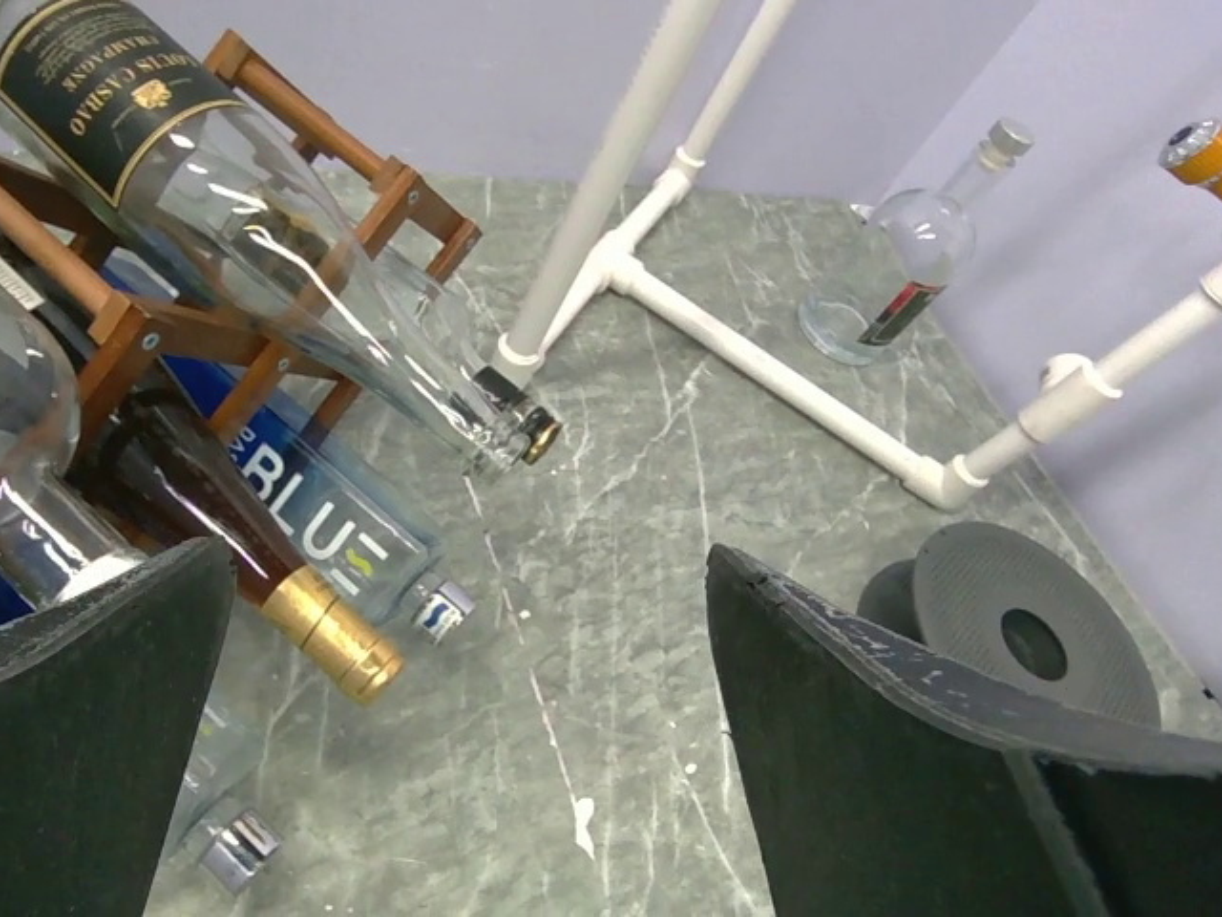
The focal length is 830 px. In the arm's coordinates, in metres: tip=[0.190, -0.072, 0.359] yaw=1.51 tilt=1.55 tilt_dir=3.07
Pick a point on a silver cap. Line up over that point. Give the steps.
Silver cap: pixel (247, 841)
Going straight down, the gripper lands at: (277, 901)
Error right in the image ≈ -0.022 m
Error up in the image ≈ 0.008 m
Image right, in the arm's axes = (cos(yaw), sin(yaw)) = (cos(1.51), sin(1.51)) = (0.061, 0.998)
Image up, in the arm's axes = (-sin(yaw), cos(yaw)) = (-0.998, 0.061)
Move = error right × image right + error up × image up = -0.022 × (0.061, 0.998) + 0.008 × (-0.998, 0.061) = (-0.009, -0.021) m
Target = tip + move = (0.190, -0.072) + (-0.009, -0.021) = (0.181, -0.093) m
Length of the move = √((-0.009)² + (-0.021)²) = 0.023 m
Lined up already (within 0.02 m)? 0.023 ≥ 0.02, so no
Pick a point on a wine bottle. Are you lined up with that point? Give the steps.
Wine bottle: pixel (146, 134)
Going straight down, the gripper lands at: (277, 901)
Error right in the image ≈ -0.117 m
Error up in the image ≈ 0.230 m
Image right, in the arm's axes = (cos(yaw), sin(yaw)) = (cos(1.51), sin(1.51)) = (0.061, 0.998)
Image up, in the arm's axes = (-sin(yaw), cos(yaw)) = (-0.998, 0.061)
Move = error right × image right + error up × image up = -0.117 × (0.061, 0.998) + 0.230 × (-0.998, 0.061) = (-0.237, -0.103) m
Target = tip + move = (0.190, -0.072) + (-0.237, -0.103) = (-0.047, -0.175) m
Length of the move = √((-0.237)² + (-0.103)²) = 0.258 m
Lined up (within 0.02 m)? 0.258 ≥ 0.02, so no
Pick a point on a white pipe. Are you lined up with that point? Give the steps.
White pipe: pixel (655, 94)
Going straight down, the gripper lands at: (277, 901)
Error right in the image ≈ 0.112 m
Error up in the image ≈ 0.347 m
Image right, in the arm's axes = (cos(yaw), sin(yaw)) = (cos(1.51), sin(1.51)) = (0.061, 0.998)
Image up, in the arm's axes = (-sin(yaw), cos(yaw)) = (-0.998, 0.061)
Move = error right × image right + error up × image up = 0.112 × (0.061, 0.998) + 0.347 × (-0.998, 0.061) = (-0.339, 0.133) m
Target = tip + move = (0.190, -0.072) + (-0.339, 0.133) = (-0.149, 0.061) m
Length of the move = √((-0.339)² + 0.133²) = 0.364 m
Lined up (within 0.02 m)? 0.364 ≥ 0.02, so no
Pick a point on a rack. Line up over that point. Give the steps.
Rack: pixel (146, 329)
Going straight down, the gripper lands at: (277, 901)
Error right in the image ≈ -0.095 m
Error up in the image ≈ 0.145 m
Image right, in the arm's axes = (cos(yaw), sin(yaw)) = (cos(1.51), sin(1.51)) = (0.061, 0.998)
Image up, in the arm's axes = (-sin(yaw), cos(yaw)) = (-0.998, 0.061)
Move = error right × image right + error up × image up = -0.095 × (0.061, 0.998) + 0.145 × (-0.998, 0.061) = (-0.151, -0.086) m
Target = tip + move = (0.190, -0.072) + (-0.151, -0.086) = (0.039, -0.158) m
Length of the move = √((-0.151)² + (-0.086)²) = 0.174 m
Lined up already (within 0.02 m)? 0.174 ≥ 0.02, so no
